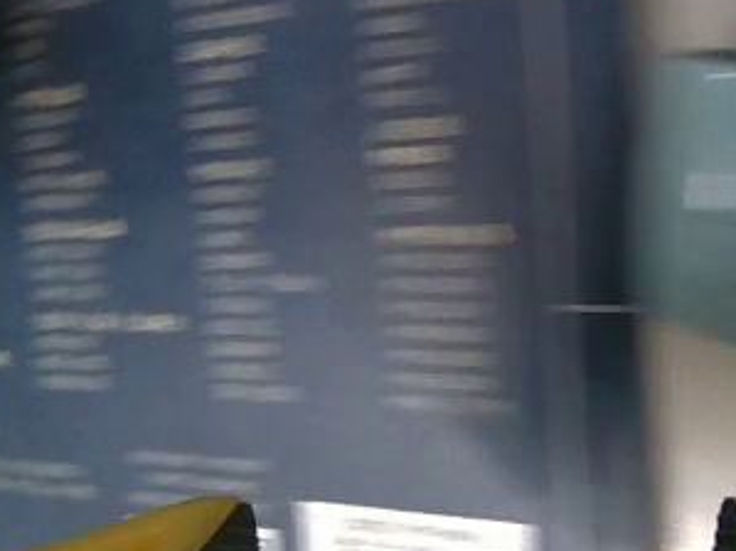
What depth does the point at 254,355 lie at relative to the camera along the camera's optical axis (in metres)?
0.152

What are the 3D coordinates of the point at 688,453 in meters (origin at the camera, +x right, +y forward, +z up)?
(0.041, 0.122, -0.023)

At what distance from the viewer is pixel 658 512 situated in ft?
0.412

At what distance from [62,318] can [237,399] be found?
1.40 inches

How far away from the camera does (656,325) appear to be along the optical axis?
12.1cm

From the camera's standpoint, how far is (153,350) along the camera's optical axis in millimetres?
161

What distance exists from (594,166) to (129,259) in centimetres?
7.8

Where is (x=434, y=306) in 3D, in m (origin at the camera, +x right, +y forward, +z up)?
(0.009, 0.135, -0.004)

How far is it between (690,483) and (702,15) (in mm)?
59

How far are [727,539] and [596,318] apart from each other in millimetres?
40

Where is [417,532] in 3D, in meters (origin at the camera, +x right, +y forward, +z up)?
(0.007, 0.143, -0.037)

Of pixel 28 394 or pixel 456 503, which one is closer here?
pixel 456 503

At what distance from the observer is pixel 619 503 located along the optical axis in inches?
5.04

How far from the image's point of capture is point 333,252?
14.1cm

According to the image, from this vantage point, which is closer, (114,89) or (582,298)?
(582,298)

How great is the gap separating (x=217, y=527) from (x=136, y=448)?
0.083m

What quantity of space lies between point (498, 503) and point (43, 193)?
3.48 inches

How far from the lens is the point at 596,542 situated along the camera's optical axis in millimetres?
130

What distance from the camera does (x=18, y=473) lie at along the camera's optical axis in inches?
7.08

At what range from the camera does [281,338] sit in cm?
14.9
